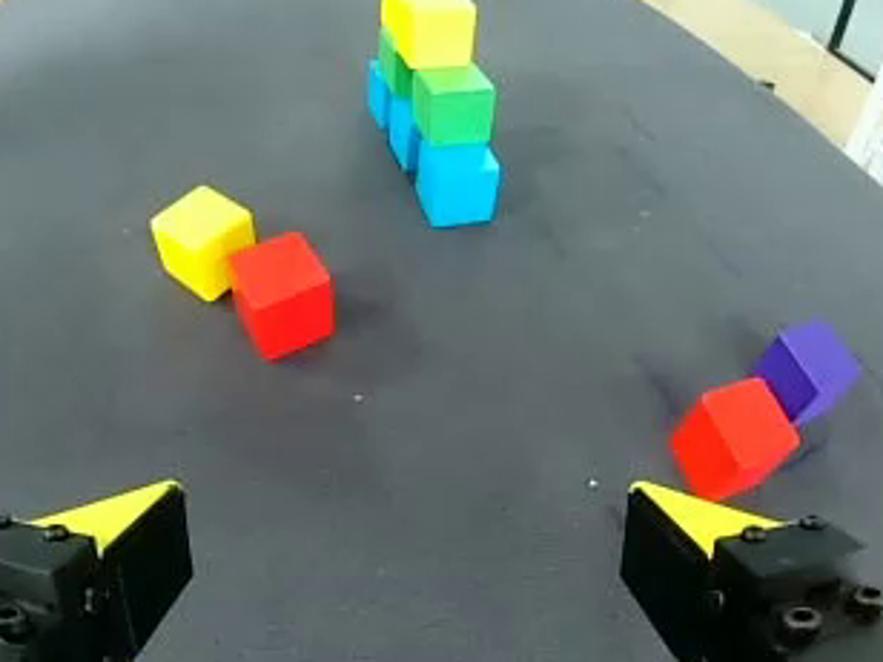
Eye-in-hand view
Question: What is the distance between the camera and the purple cube seen at 807,365? In cm, please.
Answer: Somewhere near 19.6 cm.

Question: What is the distance between the camera and the red cube seen at 279,279? In cm, please.
Answer: Somewhere near 20.7 cm.

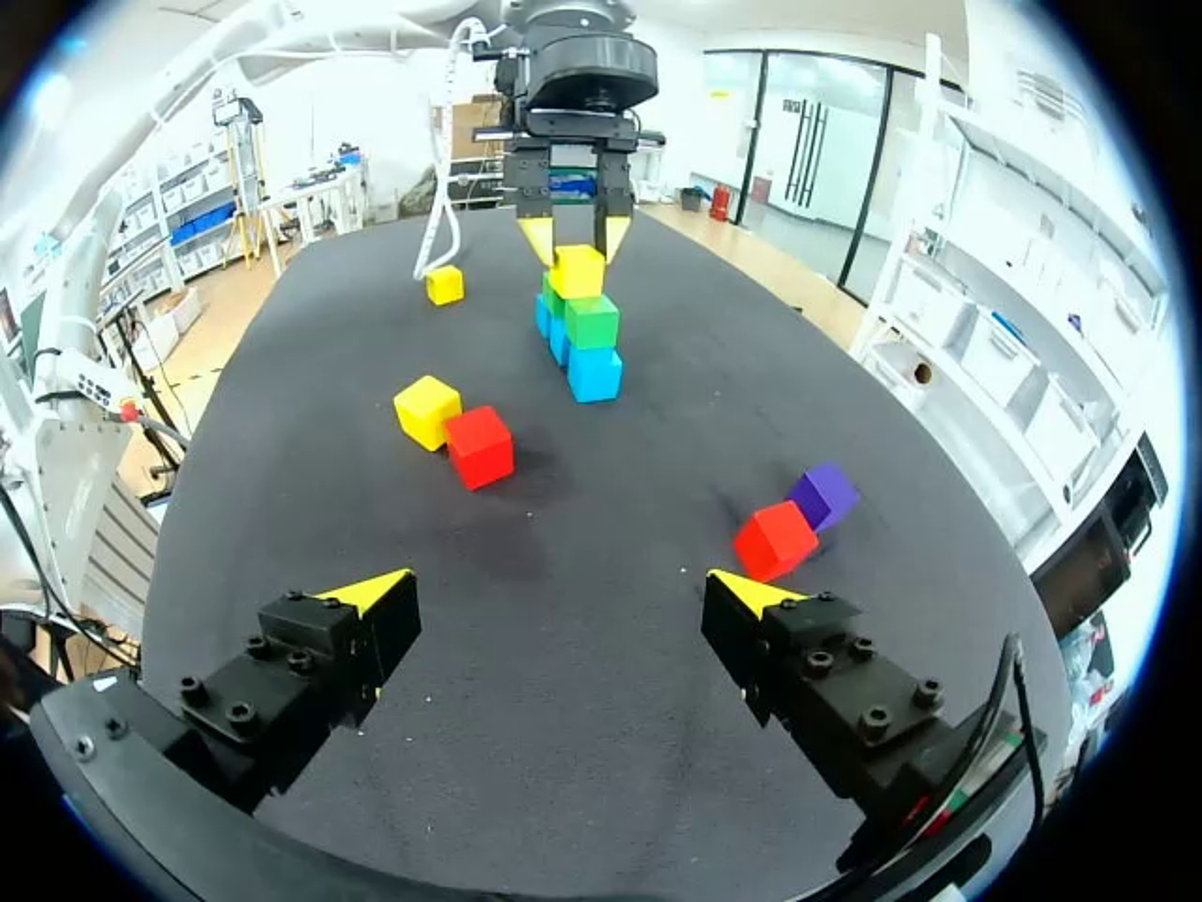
Question: What is the distance between the camera and the yellow cube seen at 427,403? In cm, please.
Answer: Somewhere near 22.3 cm.

Question: What is the distance between the camera and the purple cube seen at 823,493? In cm, please.
Answer: Somewhere near 19.6 cm.

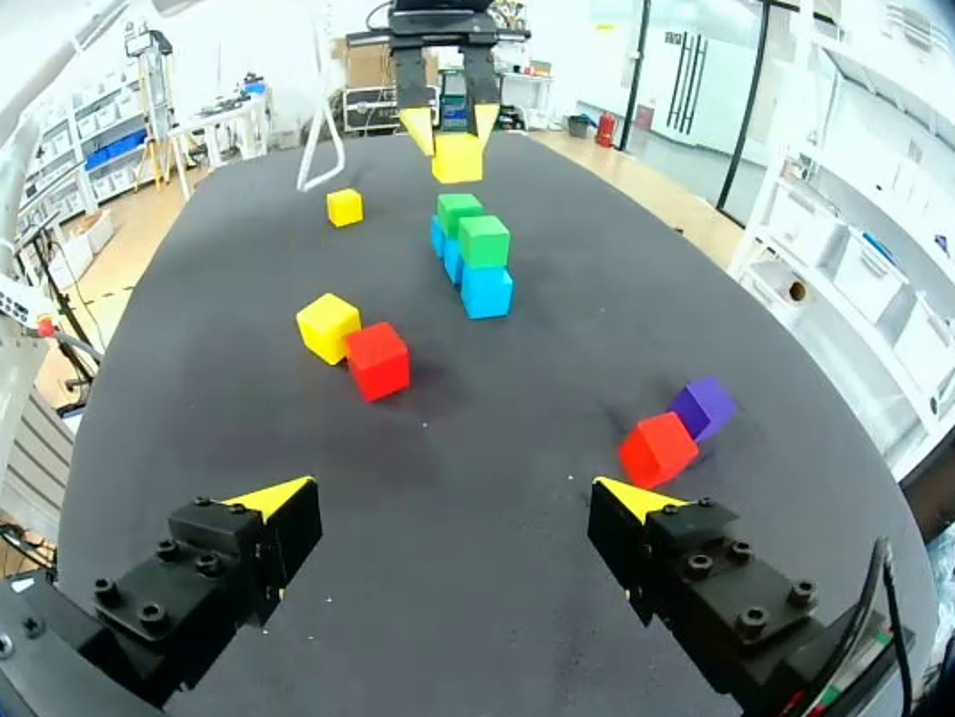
Question: What is the distance between the camera and the green cube seen at 486,239? In cm, please.
Answer: Somewhere near 25.0 cm.

Question: What is the distance between the camera and the purple cube seen at 703,404? In cm, please.
Answer: Somewhere near 19.4 cm.

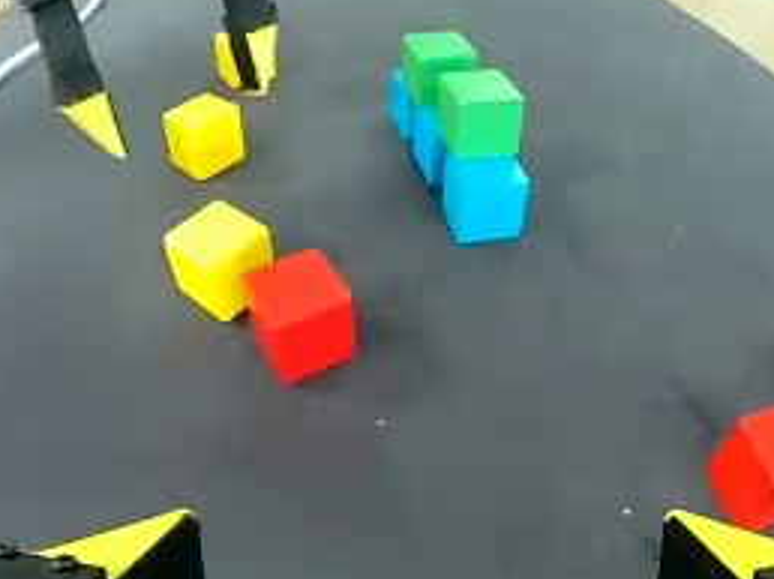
Question: What is the distance between the camera and the yellow cube seen at 205,127? In cm, please.
Answer: Somewhere near 28.5 cm.

Question: What is the distance between the camera and the red cube seen at 298,298? In cm, please.
Answer: Somewhere near 20.6 cm.

